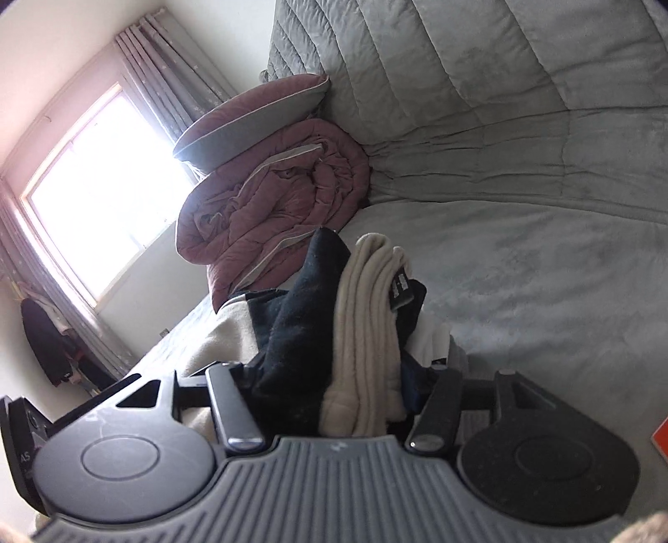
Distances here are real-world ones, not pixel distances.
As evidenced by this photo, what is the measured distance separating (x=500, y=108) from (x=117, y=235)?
2.736 m

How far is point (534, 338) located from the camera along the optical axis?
187 millimetres

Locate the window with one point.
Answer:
[105,184]

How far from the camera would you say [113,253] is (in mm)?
2134

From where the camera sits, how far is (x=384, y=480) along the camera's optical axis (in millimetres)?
46

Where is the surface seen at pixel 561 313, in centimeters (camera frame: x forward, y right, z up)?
(18.3, 16.5, -2.6)

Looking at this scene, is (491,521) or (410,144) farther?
(410,144)

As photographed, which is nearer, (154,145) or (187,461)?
(187,461)

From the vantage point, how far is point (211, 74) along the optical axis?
1.865m

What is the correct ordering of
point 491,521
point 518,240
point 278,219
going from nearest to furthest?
point 491,521 → point 518,240 → point 278,219

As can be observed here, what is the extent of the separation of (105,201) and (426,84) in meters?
2.681

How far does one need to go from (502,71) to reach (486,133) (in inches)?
4.11

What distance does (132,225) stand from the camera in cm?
215.0

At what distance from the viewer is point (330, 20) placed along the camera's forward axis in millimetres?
511

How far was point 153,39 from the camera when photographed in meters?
1.598

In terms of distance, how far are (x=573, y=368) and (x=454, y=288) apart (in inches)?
6.10

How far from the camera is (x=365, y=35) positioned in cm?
44.9

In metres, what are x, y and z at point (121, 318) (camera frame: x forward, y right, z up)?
(2.117, -1.787, -0.348)
